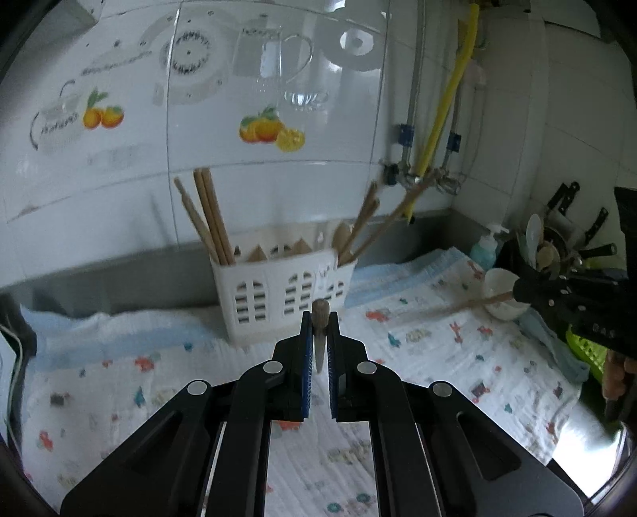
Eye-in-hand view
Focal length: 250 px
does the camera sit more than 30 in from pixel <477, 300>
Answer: No.
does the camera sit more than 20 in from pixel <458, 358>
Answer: No.
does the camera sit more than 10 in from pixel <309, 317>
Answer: No.
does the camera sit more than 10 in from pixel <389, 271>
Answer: Yes.
